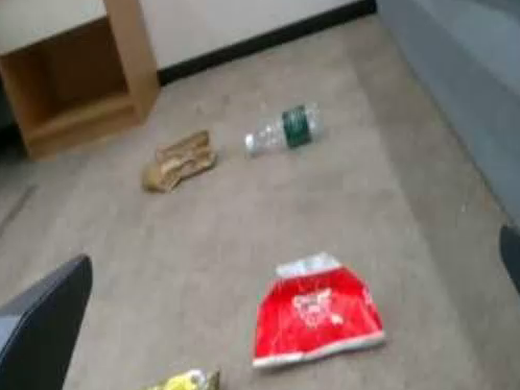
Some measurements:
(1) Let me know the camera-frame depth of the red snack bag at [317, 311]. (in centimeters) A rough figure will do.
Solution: roughly 66 centimeters
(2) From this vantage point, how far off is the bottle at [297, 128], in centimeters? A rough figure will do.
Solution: roughly 115 centimeters
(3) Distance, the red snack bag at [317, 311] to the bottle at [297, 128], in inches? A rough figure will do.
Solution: roughly 21 inches
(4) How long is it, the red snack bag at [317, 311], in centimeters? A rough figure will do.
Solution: roughly 15 centimeters
